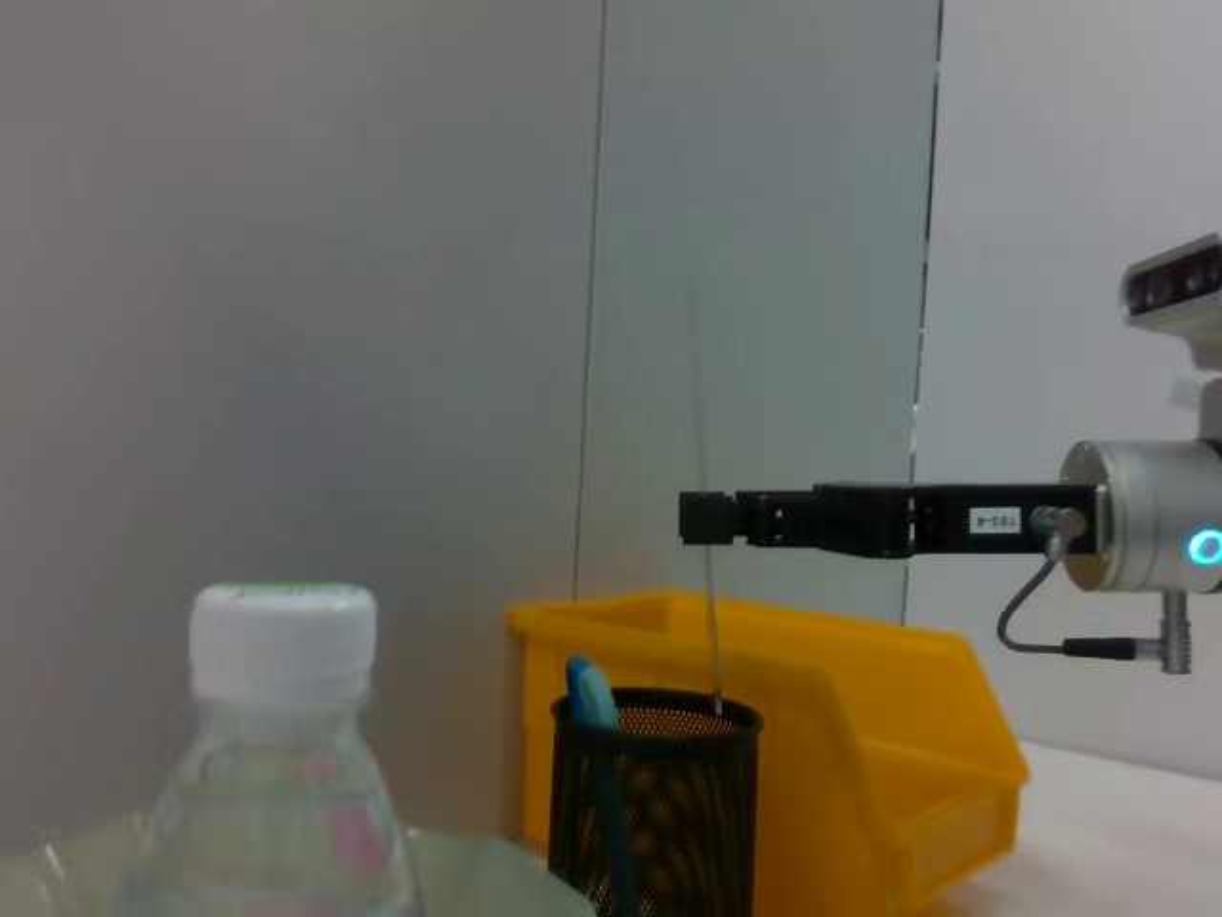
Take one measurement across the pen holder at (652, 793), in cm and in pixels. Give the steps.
Real size: about 7.7 cm
Edges: (552, 800), (754, 805)
Size in pixels = sqrt((754 - 552)^2 + (805 - 800)^2) = 202 px
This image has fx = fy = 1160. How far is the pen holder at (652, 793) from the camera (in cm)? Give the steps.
Depth = focal length * real size / size in pixels = 1160 * 7.7 / 202 = 44.2 cm
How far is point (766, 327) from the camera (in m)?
0.764
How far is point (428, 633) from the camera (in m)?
0.551
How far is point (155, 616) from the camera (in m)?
0.444
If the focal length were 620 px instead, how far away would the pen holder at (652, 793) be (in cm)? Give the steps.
Depth = focal length * real size / size in pixels = 620 * 7.7 / 202 = 23.6 cm
